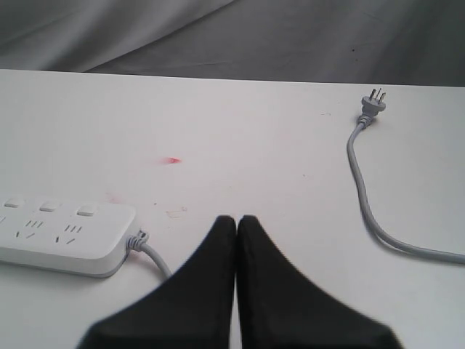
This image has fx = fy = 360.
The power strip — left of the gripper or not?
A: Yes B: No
A: Yes
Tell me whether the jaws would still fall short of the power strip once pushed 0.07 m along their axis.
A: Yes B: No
A: Yes
